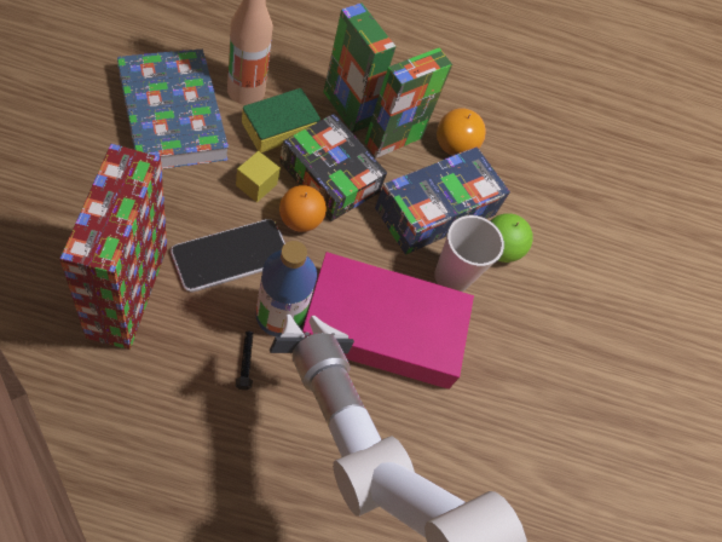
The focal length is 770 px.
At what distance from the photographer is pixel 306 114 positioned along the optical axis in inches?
45.75

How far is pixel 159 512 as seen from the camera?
0.891 metres

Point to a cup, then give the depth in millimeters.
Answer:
(472, 247), 1094 millimeters

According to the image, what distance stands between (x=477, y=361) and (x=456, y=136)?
0.347 m

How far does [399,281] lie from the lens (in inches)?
41.13

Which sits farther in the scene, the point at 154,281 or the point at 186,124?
the point at 186,124

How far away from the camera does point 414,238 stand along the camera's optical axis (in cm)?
108.3

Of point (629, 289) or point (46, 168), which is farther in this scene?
point (629, 289)

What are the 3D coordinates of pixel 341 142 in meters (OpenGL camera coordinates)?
(-0.029, 0.189, -1.129)

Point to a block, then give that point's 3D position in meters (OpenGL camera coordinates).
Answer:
(256,176), at (-0.148, 0.135, -1.086)

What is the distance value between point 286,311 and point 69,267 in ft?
0.887

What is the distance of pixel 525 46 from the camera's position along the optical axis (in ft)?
4.502

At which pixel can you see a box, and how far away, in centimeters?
(357, 67), 111.3 centimeters

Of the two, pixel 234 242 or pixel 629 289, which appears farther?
pixel 629 289

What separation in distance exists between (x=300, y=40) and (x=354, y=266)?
1.501 feet

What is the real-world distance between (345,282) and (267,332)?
12.3 cm

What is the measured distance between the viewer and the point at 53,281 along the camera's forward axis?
3.281 feet

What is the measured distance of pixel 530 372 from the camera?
1.072m

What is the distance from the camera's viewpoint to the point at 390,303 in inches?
40.40

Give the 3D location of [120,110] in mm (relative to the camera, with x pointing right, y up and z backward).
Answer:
(-365, 243, -1147)
